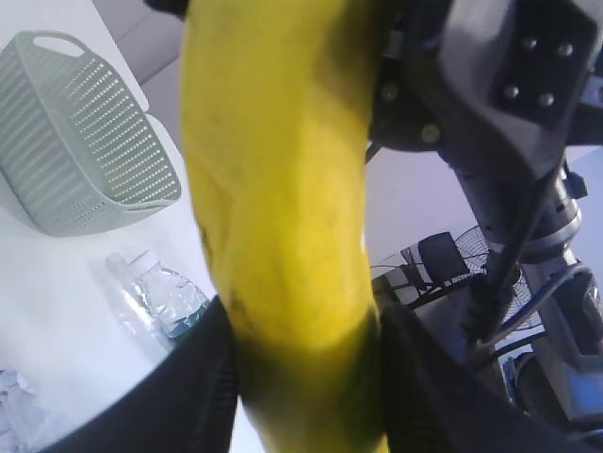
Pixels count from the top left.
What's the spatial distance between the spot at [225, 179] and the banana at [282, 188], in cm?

1.2

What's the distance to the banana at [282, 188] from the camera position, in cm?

8.2

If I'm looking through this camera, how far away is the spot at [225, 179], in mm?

87

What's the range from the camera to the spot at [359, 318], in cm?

9.6

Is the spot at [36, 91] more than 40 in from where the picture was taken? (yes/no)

No

